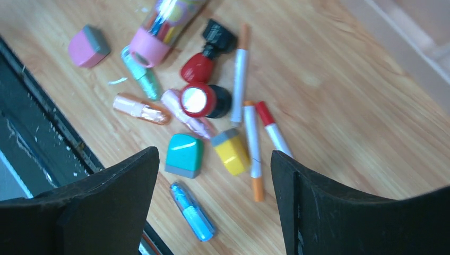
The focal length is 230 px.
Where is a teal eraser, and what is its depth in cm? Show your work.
Position in the image: (183, 155)
Edges: (181, 175), (188, 134)
Size in the image = sqrt((188 - 181)^2 + (175 - 134)^2) = 42 px
Real size ≈ 5.3 cm
Depth = focal length * real size / size in the image = 230 * 5.3 / 42 = 29.0 cm
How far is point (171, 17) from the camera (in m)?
0.263
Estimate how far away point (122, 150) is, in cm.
33.5
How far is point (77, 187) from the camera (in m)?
0.083
